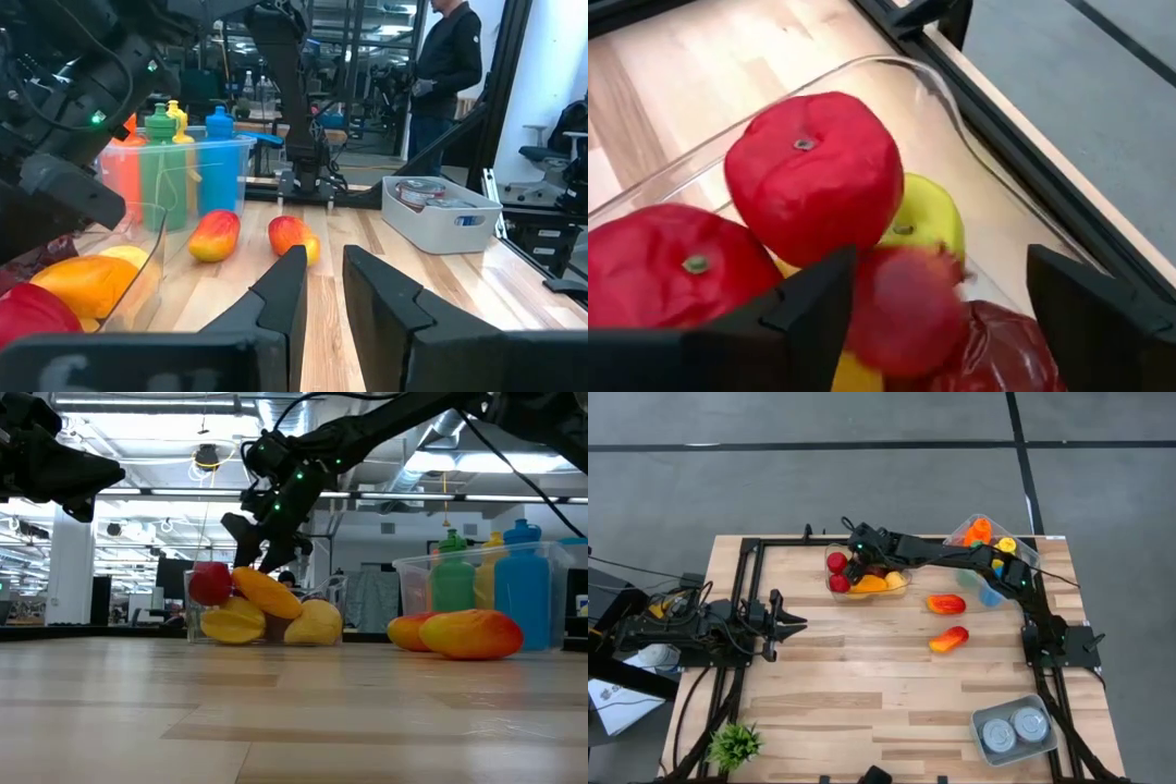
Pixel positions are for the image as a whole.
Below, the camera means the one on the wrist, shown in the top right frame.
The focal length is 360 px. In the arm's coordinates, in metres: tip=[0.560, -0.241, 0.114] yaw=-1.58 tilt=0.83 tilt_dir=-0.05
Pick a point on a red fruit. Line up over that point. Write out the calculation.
Red fruit: pixel (907, 308)
Going straight down, the gripper lands at: (932, 280)
Offset right in the image ≈ -0.010 m
Offset up in the image ≈ -0.010 m
Image right, in the arm's axes = (cos(yaw), sin(yaw)) = (cos(-1.58), sin(-1.58)) = (-0.009, -1.000)
Image up, in the arm's axes = (-sin(yaw), cos(yaw)) = (1.000, -0.009)
Move = offset right × image right + offset up × image up = -0.010 × (-0.009, -1.000) + (-0.010) × (1.000, -0.009) = (-0.010, 0.010) m
New position = tip + move = (0.560, -0.241) + (-0.010, 0.010) = (0.550, -0.231) m
Distance to move = √((-0.010)² + 0.010²) = 0.014 m
Lined up before the move (within 0.02 m)? 0.014 < 0.02, so yes
